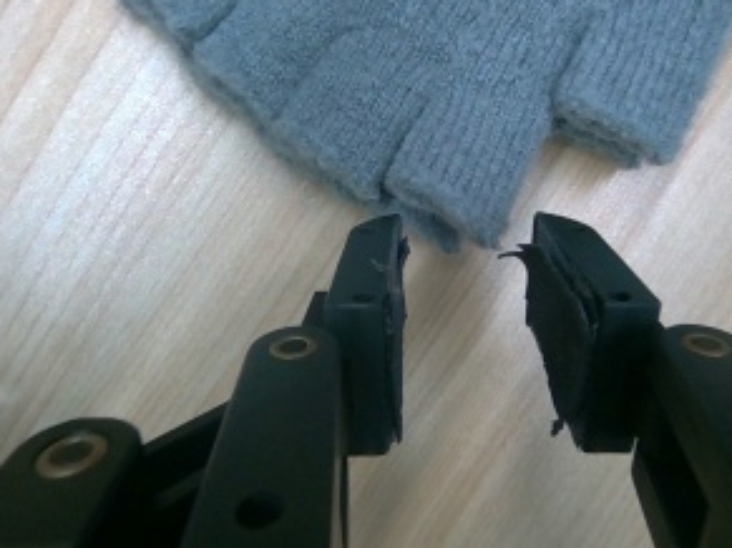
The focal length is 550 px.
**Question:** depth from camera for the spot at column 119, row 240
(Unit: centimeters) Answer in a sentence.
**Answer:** Looking through the camera, the spot at column 119, row 240 is about 12.5 cm away.

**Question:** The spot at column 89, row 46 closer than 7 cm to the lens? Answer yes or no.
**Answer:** no

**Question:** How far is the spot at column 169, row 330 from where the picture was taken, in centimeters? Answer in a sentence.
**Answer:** The estimated depth of the spot at column 169, row 330 from the camera is 12.5 cm.

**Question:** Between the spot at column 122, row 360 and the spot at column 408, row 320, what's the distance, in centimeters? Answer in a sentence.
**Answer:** A straight line from the spot at column 122, row 360 to the spot at column 408, row 320 would be 6.3 cm long.

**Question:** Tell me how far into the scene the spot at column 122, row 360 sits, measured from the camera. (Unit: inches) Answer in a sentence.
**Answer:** The spot at column 122, row 360 lies at roughly 4.9 in from the camera.

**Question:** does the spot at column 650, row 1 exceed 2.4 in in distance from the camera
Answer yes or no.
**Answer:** yes

